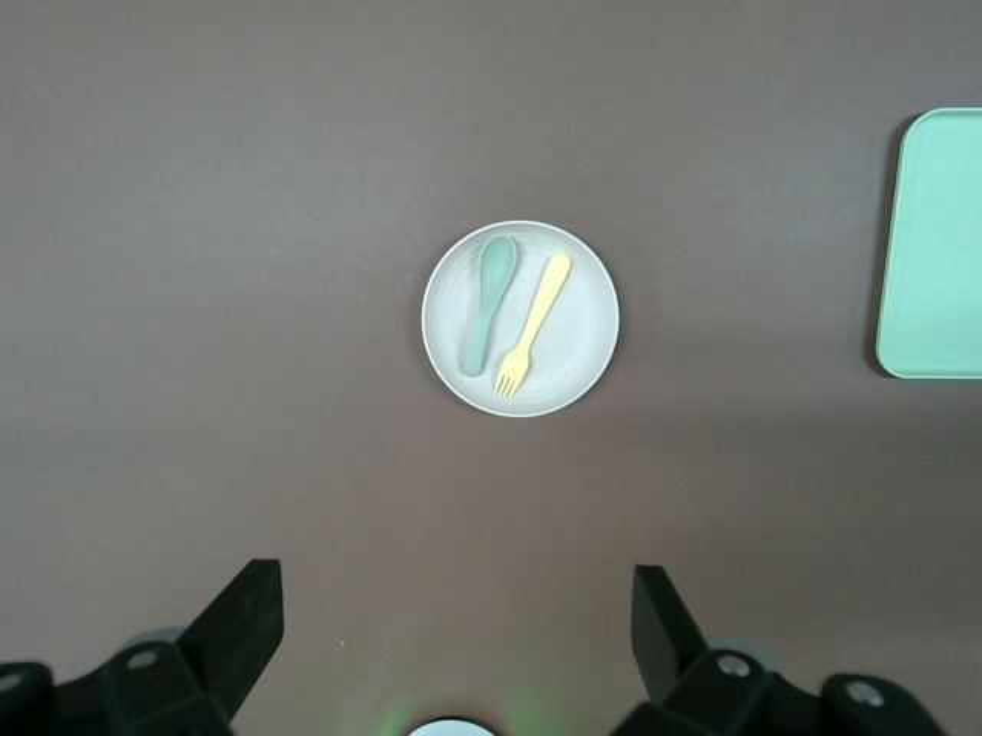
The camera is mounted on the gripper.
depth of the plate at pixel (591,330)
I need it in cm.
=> 62.0
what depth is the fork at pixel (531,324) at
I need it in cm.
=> 61.8
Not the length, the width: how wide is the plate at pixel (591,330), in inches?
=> 8.0
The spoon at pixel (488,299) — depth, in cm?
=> 61.4
